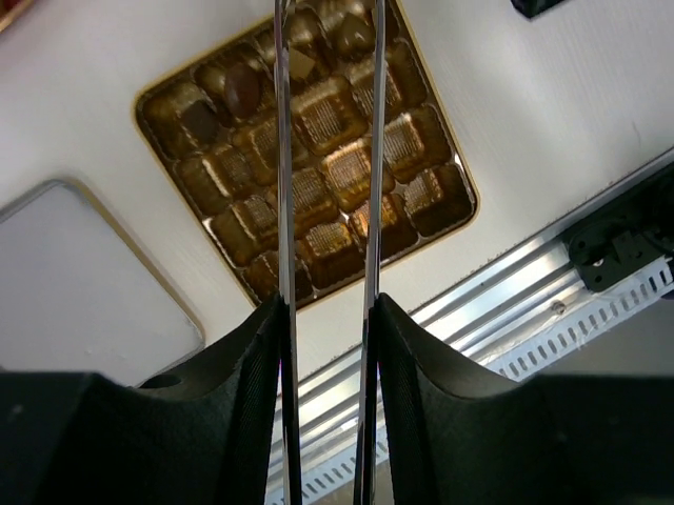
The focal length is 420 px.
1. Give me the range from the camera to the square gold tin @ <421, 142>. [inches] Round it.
Approx. 12 inches
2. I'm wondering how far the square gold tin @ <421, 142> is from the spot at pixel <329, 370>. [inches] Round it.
Approx. 9 inches
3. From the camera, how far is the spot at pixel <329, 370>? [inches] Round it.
Approx. 15 inches
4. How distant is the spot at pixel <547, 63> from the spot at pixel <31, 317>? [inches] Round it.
Approx. 19 inches
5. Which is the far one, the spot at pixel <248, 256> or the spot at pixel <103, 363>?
The spot at pixel <103, 363>
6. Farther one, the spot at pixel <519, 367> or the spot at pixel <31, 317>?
The spot at pixel <519, 367>
